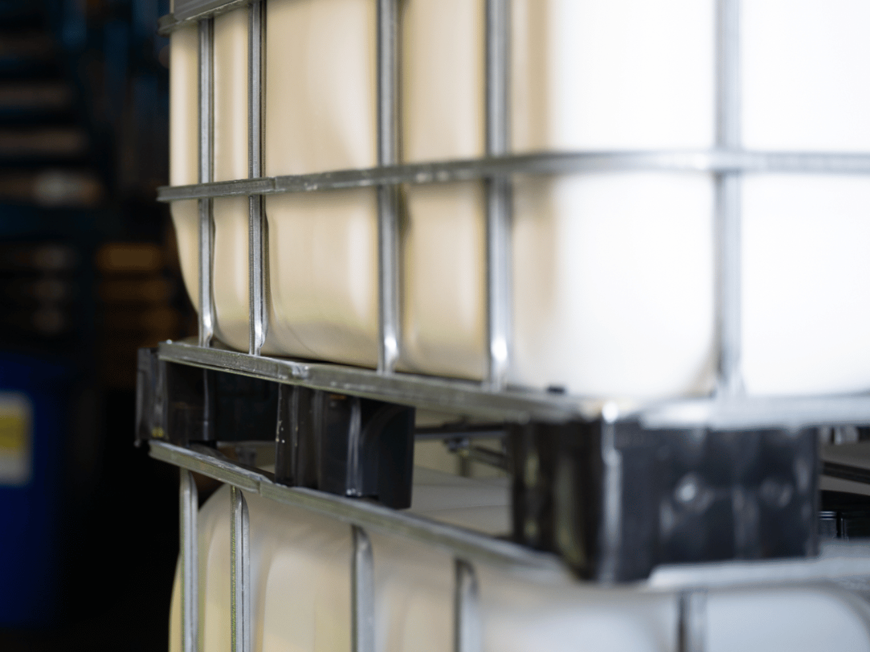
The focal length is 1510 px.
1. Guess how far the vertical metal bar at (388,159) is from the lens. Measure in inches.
roughly 97.7 inches
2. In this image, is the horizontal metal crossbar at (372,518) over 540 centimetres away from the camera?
no
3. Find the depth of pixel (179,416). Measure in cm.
roughly 279.2 centimetres
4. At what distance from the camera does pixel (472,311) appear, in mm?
roughly 2418 millimetres
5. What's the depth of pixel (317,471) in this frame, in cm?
roughly 257.7 centimetres
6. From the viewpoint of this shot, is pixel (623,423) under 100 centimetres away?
no
